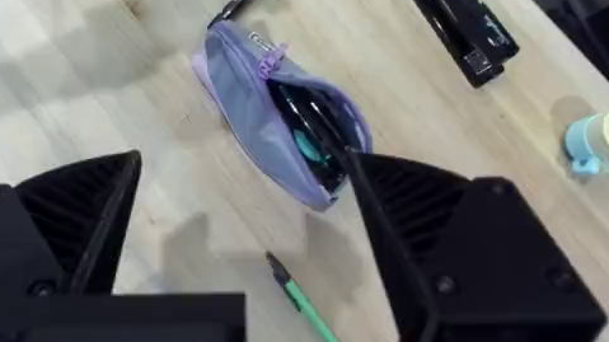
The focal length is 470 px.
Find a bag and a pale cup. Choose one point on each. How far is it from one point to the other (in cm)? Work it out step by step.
Bag: pixel (252, 108), depth ≈ 44.0 cm
Pale cup: pixel (603, 141), depth ≈ 47.7 cm
Gap in the image plane ≈ 36.3 cm
Depth gap = 47.7 − 44.0 = 3.7 cm
Straight-line distance = √(gap in the image plane² + depth gap²) = √(36.3² + 3.7²) = 36.5 cm
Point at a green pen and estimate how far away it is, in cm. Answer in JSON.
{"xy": [307, 305], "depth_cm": 47.7}
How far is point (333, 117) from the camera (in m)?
0.480
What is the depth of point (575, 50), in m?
0.565
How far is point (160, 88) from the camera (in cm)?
52.1
